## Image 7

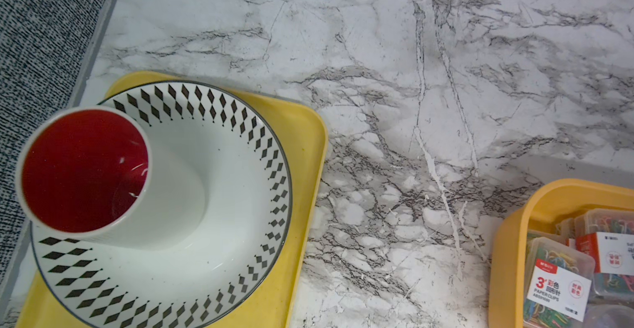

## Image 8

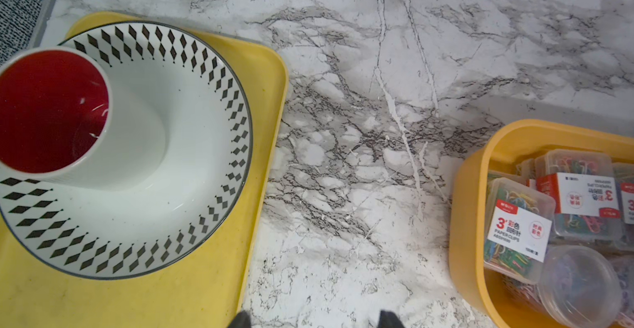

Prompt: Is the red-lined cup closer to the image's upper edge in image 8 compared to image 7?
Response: yes

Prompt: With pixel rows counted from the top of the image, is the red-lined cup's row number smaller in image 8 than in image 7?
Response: yes

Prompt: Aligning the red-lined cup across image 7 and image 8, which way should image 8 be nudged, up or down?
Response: down

